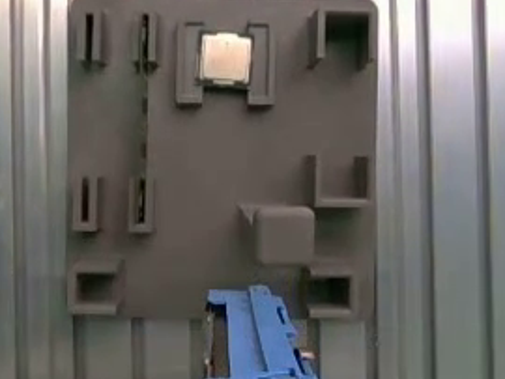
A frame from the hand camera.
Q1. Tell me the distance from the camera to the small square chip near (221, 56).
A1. About 485 millimeters

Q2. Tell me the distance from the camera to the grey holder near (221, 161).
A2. About 495 millimeters

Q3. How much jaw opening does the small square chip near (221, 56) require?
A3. About 34 millimeters

